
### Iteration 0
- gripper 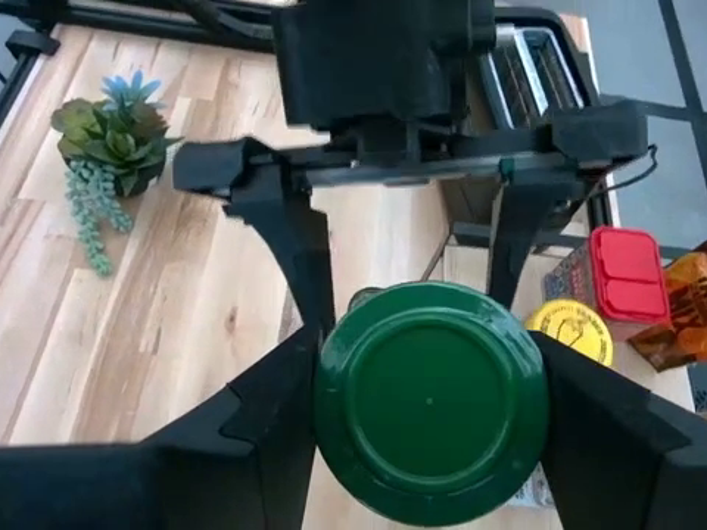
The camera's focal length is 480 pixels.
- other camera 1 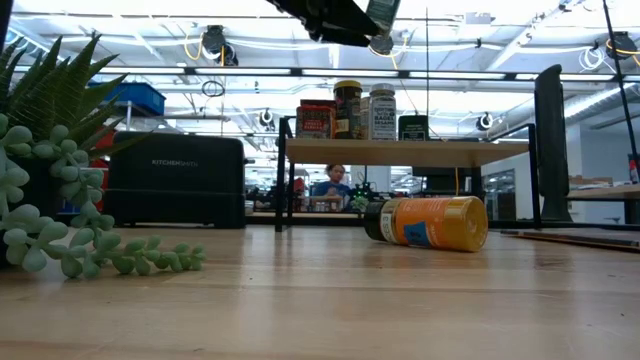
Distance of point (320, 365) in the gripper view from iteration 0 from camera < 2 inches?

No

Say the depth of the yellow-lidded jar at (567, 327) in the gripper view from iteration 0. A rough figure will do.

About 10 inches


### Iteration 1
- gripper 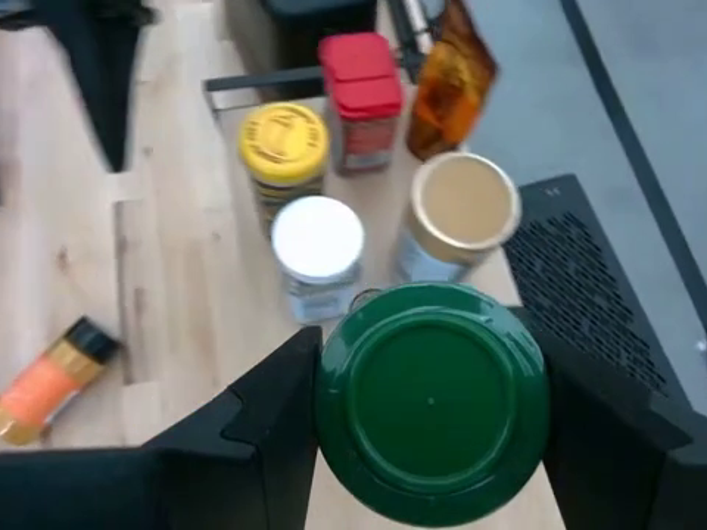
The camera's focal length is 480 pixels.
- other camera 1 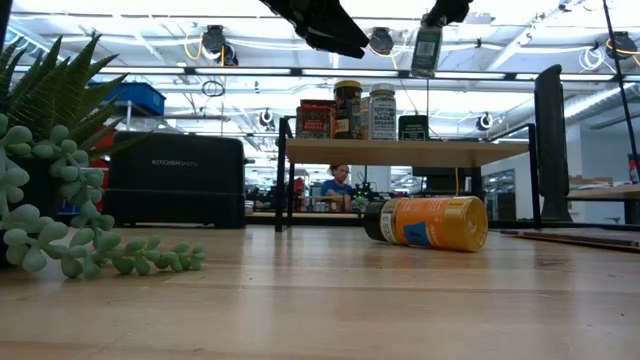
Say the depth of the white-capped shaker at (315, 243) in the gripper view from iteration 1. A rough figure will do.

About 10 inches

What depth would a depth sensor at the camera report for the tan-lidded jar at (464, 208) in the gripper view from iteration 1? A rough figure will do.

About 10 inches


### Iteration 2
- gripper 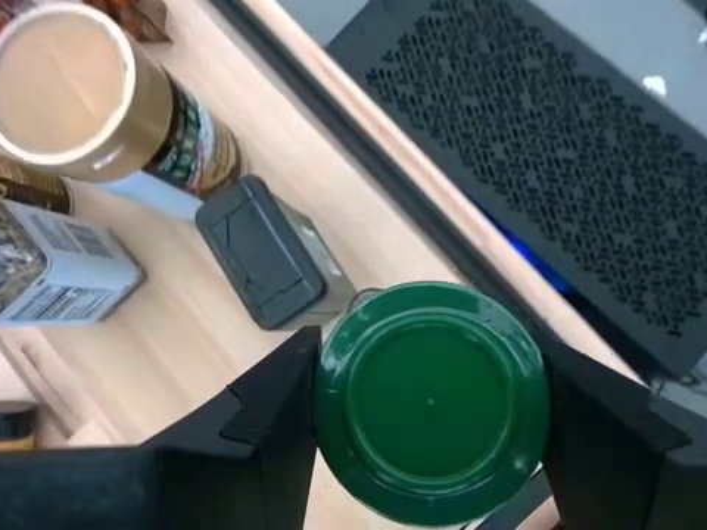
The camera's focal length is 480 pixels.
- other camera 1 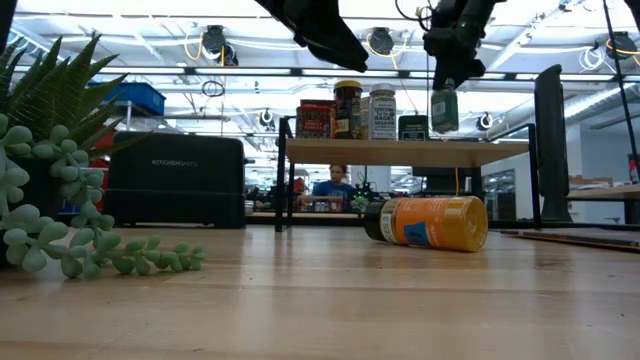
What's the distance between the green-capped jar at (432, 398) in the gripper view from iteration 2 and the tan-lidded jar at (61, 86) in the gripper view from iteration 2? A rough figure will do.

About 7 inches

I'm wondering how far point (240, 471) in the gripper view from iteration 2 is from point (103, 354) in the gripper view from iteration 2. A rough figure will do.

About 10 inches

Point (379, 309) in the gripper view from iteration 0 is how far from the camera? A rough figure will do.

About 4 inches

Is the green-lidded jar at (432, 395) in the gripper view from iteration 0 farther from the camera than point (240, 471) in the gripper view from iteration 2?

Yes

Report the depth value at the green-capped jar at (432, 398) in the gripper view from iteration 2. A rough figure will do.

About 3 inches

